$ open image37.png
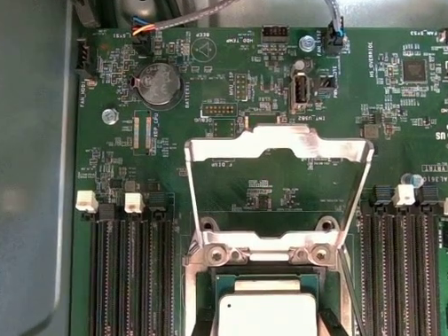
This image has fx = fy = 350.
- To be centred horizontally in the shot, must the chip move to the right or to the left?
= left
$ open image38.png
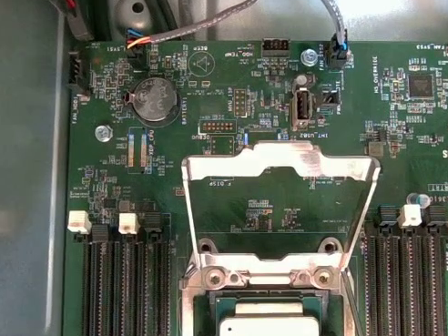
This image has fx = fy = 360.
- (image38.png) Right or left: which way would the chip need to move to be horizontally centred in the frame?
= left
